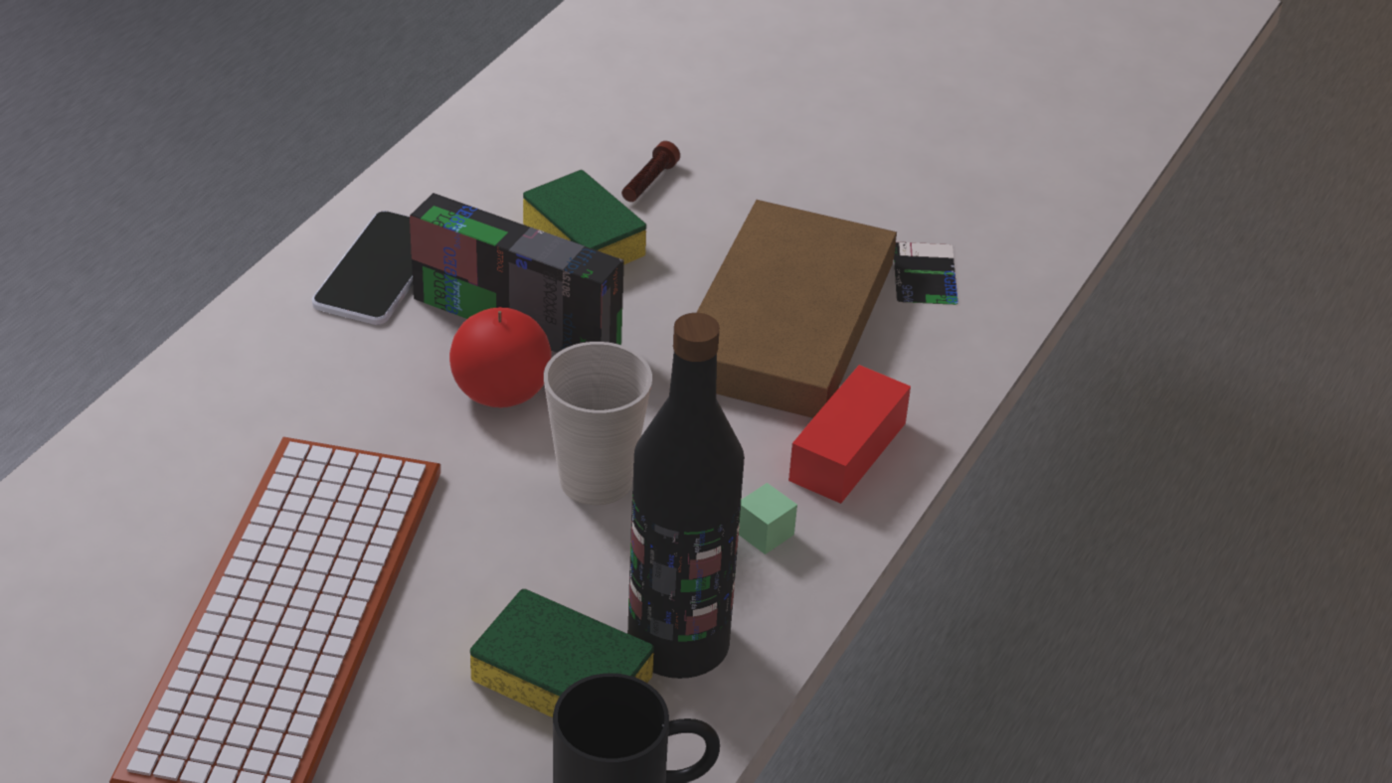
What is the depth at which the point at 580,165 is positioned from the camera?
2.125 meters

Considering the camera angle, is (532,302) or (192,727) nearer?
(192,727)

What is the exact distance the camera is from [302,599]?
5.487ft

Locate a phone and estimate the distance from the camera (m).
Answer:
(371, 272), 1.978 m

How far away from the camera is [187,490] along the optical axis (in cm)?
177.7

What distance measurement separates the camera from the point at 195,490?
5.833 feet

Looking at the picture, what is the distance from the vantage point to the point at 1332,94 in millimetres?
3542

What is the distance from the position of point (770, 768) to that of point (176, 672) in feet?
3.293

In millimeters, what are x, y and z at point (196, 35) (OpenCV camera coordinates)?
(-775, -553, 3527)

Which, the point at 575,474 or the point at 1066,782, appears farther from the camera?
the point at 1066,782

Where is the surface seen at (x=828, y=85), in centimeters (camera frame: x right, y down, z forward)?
(13.1, -30.2, 224.4)

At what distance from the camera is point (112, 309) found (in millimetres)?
3022

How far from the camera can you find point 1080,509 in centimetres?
281.6

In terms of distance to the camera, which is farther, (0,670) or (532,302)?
(532,302)

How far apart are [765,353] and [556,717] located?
47.2 centimetres

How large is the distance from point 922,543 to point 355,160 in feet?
3.521

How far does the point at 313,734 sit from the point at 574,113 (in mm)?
805

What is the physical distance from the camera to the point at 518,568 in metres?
1.729

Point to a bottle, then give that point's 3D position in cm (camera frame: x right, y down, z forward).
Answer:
(686, 514), at (-0.6, 8.3, 154.3)
